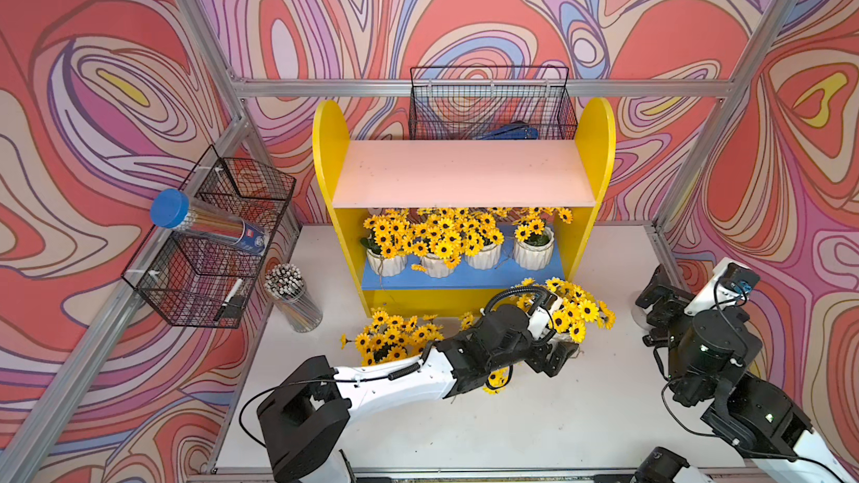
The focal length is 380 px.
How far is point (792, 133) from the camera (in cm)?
76.5
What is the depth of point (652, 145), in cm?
106.1
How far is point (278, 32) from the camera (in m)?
0.832
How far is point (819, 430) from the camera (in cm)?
71.3
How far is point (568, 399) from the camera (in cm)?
87.5
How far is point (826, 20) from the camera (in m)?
0.702
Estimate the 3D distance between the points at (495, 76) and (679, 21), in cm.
40.6
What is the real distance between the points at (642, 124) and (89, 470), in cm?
131.8
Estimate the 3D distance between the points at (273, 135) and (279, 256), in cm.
36.1
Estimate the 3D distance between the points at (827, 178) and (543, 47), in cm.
61.2
